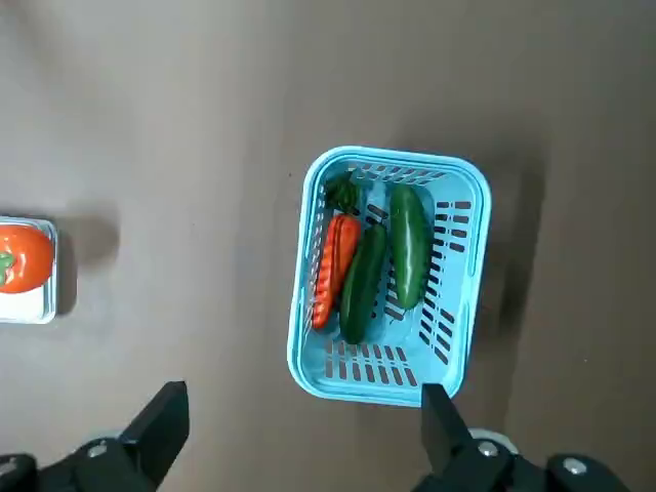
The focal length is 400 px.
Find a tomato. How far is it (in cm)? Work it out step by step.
Position in the image: (24, 259)
Endpoints: (27, 226), (27, 290)
Size in the image = 290 - 226 = 64 px
True size ~ 8.0 cm
Distance = focal length * true size / size in the image = 400 * 8.0 / 64 = 50.0 cm
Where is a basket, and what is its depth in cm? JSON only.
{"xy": [390, 272], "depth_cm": 57.8}
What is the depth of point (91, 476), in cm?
8.6
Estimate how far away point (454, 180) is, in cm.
45.4
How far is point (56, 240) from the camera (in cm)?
55.5
